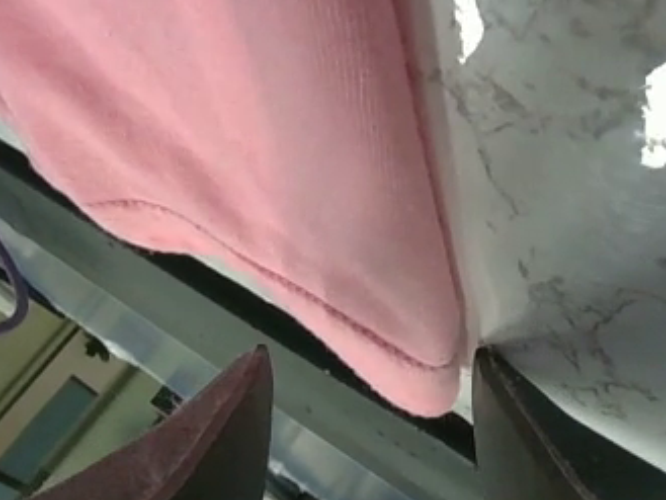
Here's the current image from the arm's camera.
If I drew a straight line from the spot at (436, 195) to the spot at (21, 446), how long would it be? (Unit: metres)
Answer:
4.89 metres
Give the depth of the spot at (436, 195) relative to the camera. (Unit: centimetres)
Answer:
11 centimetres
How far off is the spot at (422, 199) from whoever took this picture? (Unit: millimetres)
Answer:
105 millimetres
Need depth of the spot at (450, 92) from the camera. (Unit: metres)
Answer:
0.09 metres
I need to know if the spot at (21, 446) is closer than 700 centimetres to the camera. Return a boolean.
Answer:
true
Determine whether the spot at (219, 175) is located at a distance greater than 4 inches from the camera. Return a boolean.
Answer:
true
